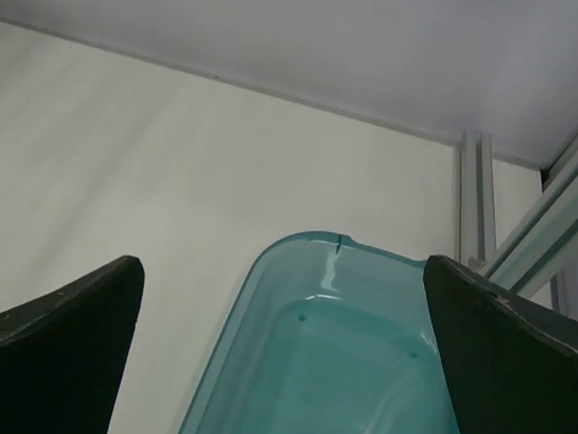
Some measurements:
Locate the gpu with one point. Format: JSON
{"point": null}
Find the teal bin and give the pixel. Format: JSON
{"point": [307, 245]}
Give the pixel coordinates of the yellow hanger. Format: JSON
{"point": null}
